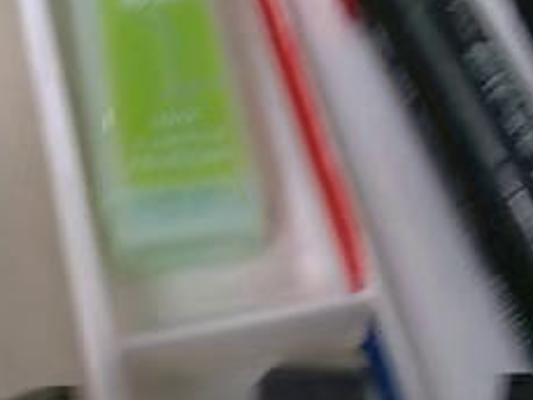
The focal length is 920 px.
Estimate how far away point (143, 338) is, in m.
0.139
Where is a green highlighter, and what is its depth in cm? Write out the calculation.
Location: (164, 115)
Edges: (74, 30), (215, 1)
Size in the image = sqrt((215 - 74)^2 + (30 - 1)^2) = 144 px
True size ≈ 2.6 cm
Depth = focal length * true size / size in the image = 920 * 2.6 / 144 = 16.6 cm
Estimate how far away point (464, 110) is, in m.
0.154
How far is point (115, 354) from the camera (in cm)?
14.0
